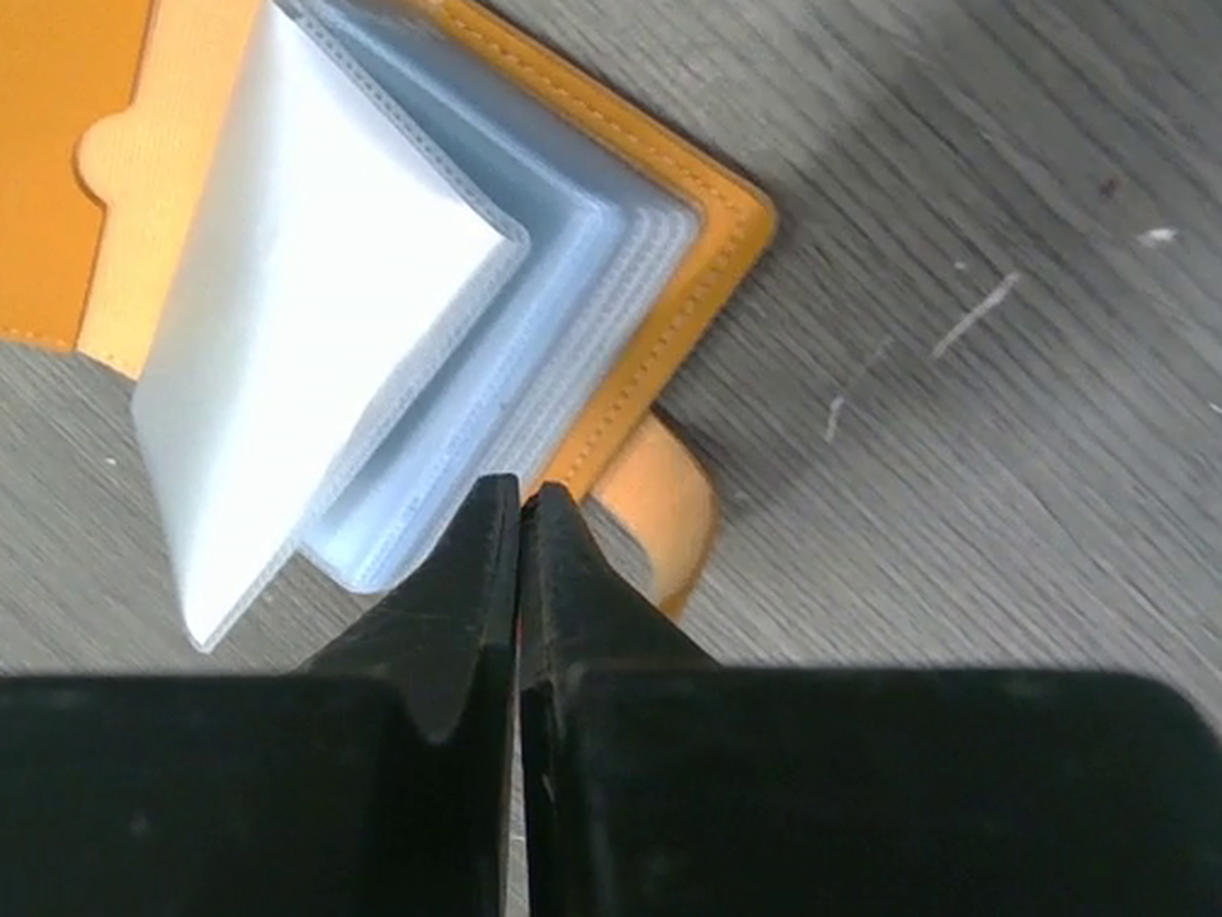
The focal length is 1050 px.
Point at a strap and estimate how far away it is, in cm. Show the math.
Position in the image: (653, 488)
Endpoints: (631, 535), (712, 486)
Apparent size = √((712 - 631)² + (535 - 486)²) = 95 px
Actual size ≈ 1.6 cm
Distance from the camera = focal length · actual size / apparent size = 1050 · 1.6 / 95 = 17.7 cm
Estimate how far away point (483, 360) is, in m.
0.151
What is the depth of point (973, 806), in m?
0.031
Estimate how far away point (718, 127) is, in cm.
14.9
